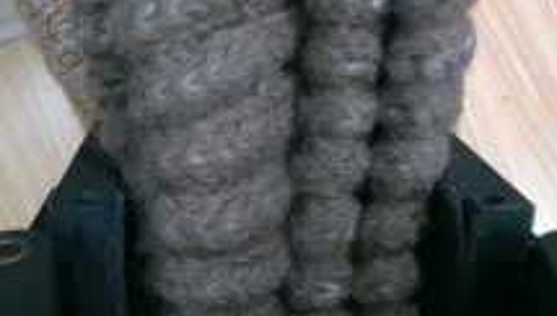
1. Along the viewing direction, how far away is the folded brown knitted sock seen at column 278, row 143?
1. 0.041 metres
2. 0.078 metres
2.
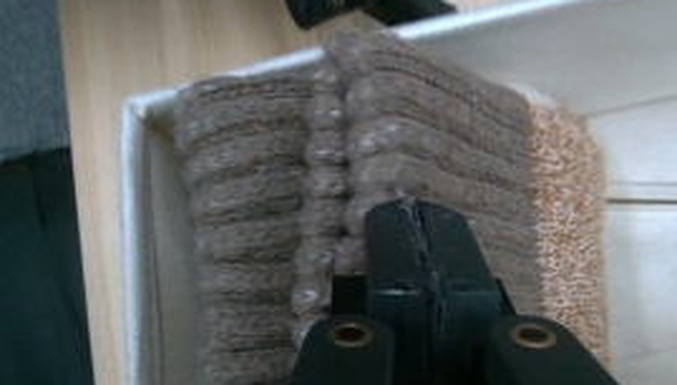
2. Along the viewing direction, how far away is the knit seen at column 247, row 184?
1. 0.180 metres
2. 0.124 metres
2.
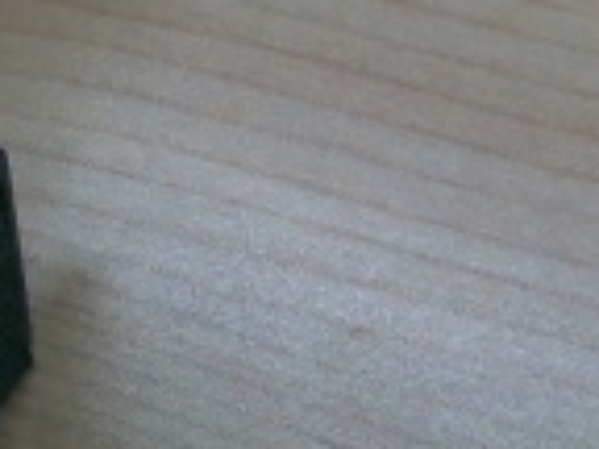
3. Along the viewing direction, how far away is pixel column 110, row 421?
1. 0.097 metres
2. 0.147 metres
1.
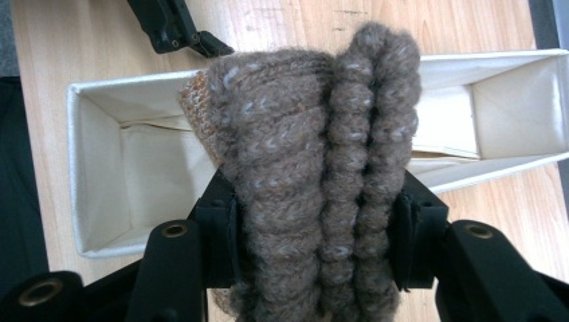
4. Along the viewing direction, how far away is the long white fabric bin seen at column 101, row 175?
1. 0.321 metres
2. 0.534 metres
3. 0.116 metres
4. 0.193 metres
4.
